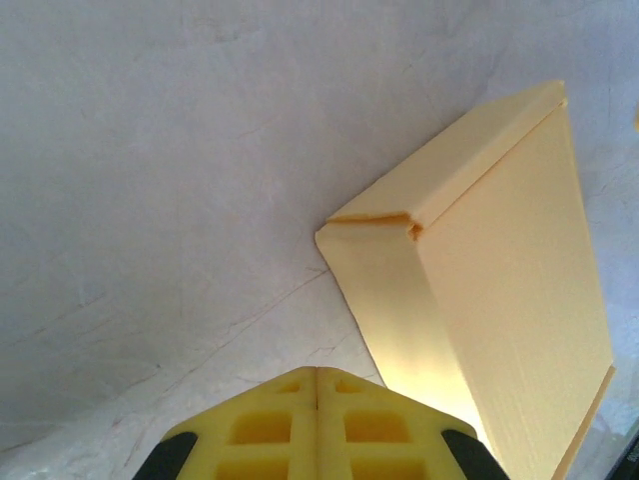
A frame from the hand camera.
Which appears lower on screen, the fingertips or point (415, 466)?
point (415, 466)
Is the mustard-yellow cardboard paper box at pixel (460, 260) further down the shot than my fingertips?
no
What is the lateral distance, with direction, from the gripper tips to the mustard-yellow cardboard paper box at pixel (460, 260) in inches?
right: 1.7in
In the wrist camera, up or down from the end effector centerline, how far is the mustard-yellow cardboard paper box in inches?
up: 0.6in
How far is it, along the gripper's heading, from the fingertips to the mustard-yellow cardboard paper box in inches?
1.4in
